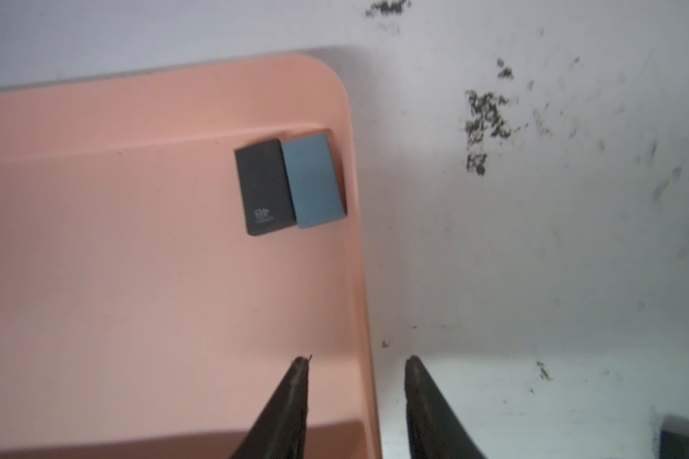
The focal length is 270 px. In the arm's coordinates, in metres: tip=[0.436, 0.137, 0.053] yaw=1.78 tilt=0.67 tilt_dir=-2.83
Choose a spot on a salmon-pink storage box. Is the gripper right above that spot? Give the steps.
Salmon-pink storage box: pixel (149, 316)
Where the gripper would land: (363, 346)
Offset right in the picture ~ -0.114 m
Offset up in the picture ~ 0.011 m
Picture right, in the arm's axes = (cos(yaw), sin(yaw)) = (cos(1.78), sin(1.78)) = (-0.208, 0.978)
Picture up, in the arm's axes = (-sin(yaw), cos(yaw)) = (-0.978, -0.208)
Move = offset right * picture right + offset up * picture up = -0.114 * (-0.208, 0.978) + 0.011 * (-0.978, -0.208) = (0.013, -0.114) m
Target = tip + move = (0.436, 0.137) + (0.013, -0.114) = (0.449, 0.023) m
Distance to move = sqrt(0.013**2 + (-0.114)**2) = 0.115 m
Lined up (within 0.02 m)? 0.115 >= 0.02, so no
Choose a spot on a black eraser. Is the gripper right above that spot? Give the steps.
Black eraser: pixel (267, 203)
Where the gripper would land: (363, 346)
Offset right in the picture ~ -0.049 m
Offset up in the picture ~ 0.065 m
Picture right, in the arm's axes = (cos(yaw), sin(yaw)) = (cos(1.78), sin(1.78)) = (-0.208, 0.978)
Picture up, in the arm's axes = (-sin(yaw), cos(yaw)) = (-0.978, -0.208)
Move = offset right * picture right + offset up * picture up = -0.049 * (-0.208, 0.978) + 0.065 * (-0.978, -0.208) = (-0.053, -0.061) m
Target = tip + move = (0.436, 0.137) + (-0.053, -0.061) = (0.383, 0.076) m
Distance to move = sqrt((-0.053)**2 + (-0.061)**2) = 0.081 m
Lined up (within 0.02 m)? 0.081 >= 0.02, so no
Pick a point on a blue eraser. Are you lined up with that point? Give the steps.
Blue eraser: pixel (315, 194)
Where the gripper would land: (363, 346)
Offset right in the picture ~ -0.025 m
Offset up in the picture ~ 0.070 m
Picture right, in the arm's axes = (cos(yaw), sin(yaw)) = (cos(1.78), sin(1.78)) = (-0.208, 0.978)
Picture up, in the arm's axes = (-sin(yaw), cos(yaw)) = (-0.978, -0.208)
Move = offset right * picture right + offset up * picture up = -0.025 * (-0.208, 0.978) + 0.070 * (-0.978, -0.208) = (-0.063, -0.039) m
Target = tip + move = (0.436, 0.137) + (-0.063, -0.039) = (0.373, 0.098) m
Distance to move = sqrt((-0.063)**2 + (-0.039)**2) = 0.074 m
Lined up (within 0.02 m)? 0.074 >= 0.02, so no
